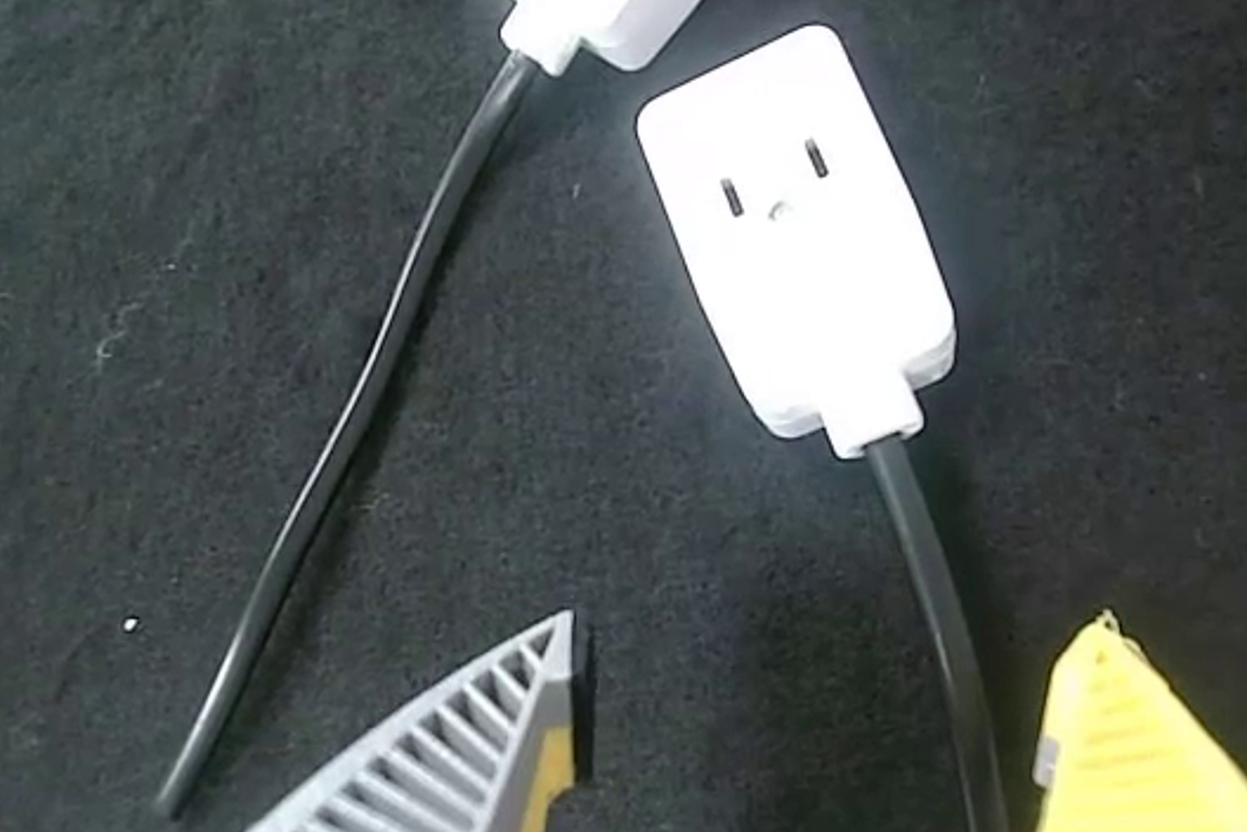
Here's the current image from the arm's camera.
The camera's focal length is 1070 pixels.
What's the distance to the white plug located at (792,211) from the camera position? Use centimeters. 14.3
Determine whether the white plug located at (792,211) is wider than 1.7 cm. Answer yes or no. Yes
